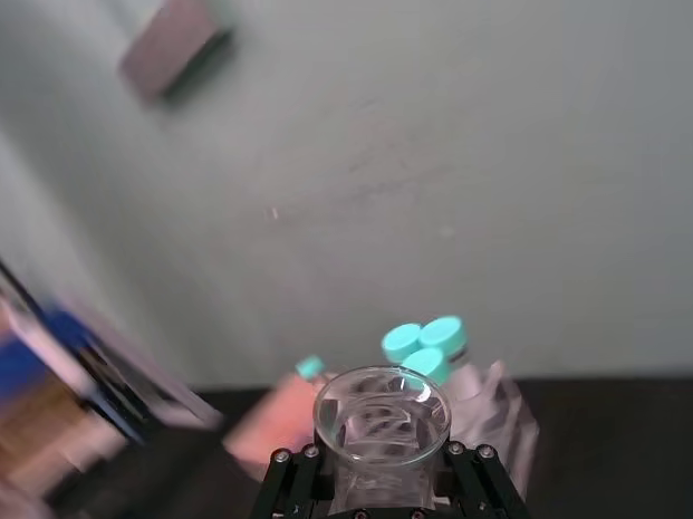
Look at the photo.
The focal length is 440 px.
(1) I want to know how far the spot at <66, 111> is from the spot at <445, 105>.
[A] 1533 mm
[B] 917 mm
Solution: [B]
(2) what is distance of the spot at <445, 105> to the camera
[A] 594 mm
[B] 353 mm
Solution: [A]
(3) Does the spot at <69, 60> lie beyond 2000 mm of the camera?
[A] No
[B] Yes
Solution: [A]
